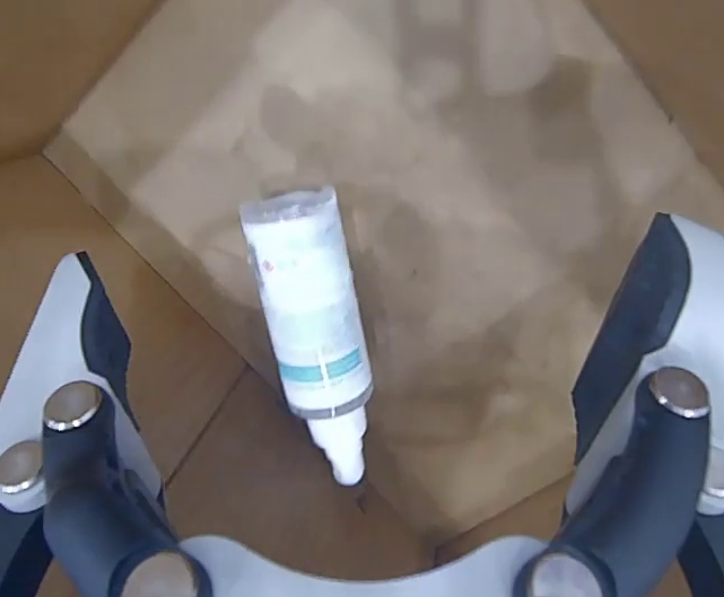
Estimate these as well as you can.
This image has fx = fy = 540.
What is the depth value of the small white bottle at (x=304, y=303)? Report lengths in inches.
That's 8.6 in.

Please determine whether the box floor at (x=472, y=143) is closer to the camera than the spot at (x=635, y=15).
No

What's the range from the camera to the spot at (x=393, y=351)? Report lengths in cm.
The spot at (x=393, y=351) sits about 27.0 cm away.

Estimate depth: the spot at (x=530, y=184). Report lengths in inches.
Its depth is about 9.0 in.

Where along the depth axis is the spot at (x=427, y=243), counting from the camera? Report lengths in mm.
Maybe 246 mm.

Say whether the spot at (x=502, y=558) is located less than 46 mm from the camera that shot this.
No

